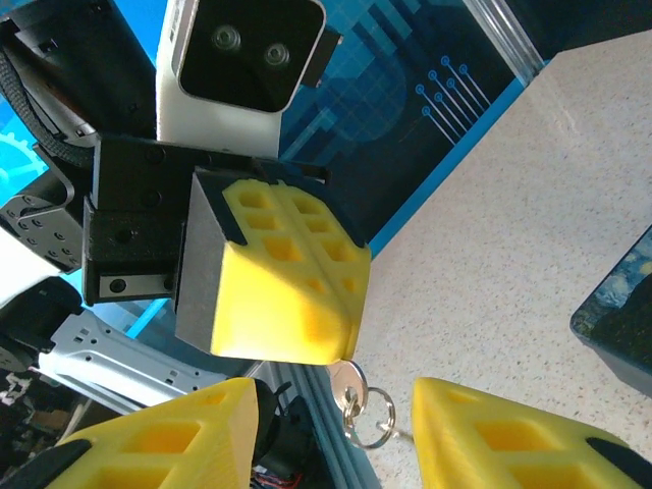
Q: What's the spatial distance between point <585, 16> and point <324, 226> in m? Round it.
A: 0.76
Q: What's the spatial distance between point <235, 309> and point <156, 276> in m? Round it.
A: 0.07
Q: What's the spatial distance between point <164, 59> and point <151, 69> in m? Round it.
A: 0.07
Q: How far off is point <235, 309> from whoever took this picture in m? Round it.
A: 0.11
